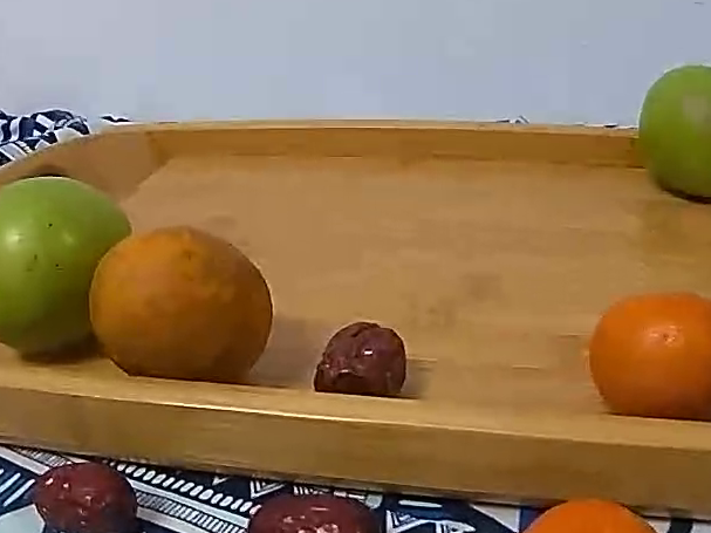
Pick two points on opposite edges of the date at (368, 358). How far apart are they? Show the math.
True size ~ 2.3 cm
Edge pixels: (321, 355), (407, 362)
Apparent size = sqrt((407 - 321)**2 + (362 - 355)**2) = 86 px
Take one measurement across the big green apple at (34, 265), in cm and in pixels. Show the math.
True size ~ 5.6 cm
Edge pixels: (7, 345), (65, 177)
Apparent size = sqrt((65 - 7)**2 + (345 - 177)**2) = 178 px
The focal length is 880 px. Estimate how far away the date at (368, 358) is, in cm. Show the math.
Distance = focal length * true size / apparent size = 880 * 2.3 / 86 = 23.5 cm
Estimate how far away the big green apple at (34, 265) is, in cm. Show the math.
Distance = focal length * true size / apparent size = 880 * 5.6 / 178 = 27.7 cm
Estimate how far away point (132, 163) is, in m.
0.438
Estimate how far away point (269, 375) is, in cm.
26.3
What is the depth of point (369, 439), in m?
0.210
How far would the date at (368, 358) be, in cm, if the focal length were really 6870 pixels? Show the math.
Distance = focal length * true size / apparent size = 6870 * 2.3 / 86 = 183.7 cm
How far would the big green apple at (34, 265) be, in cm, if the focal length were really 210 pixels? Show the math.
Distance = focal length * true size / apparent size = 210 * 5.6 / 178 = 6.6 cm
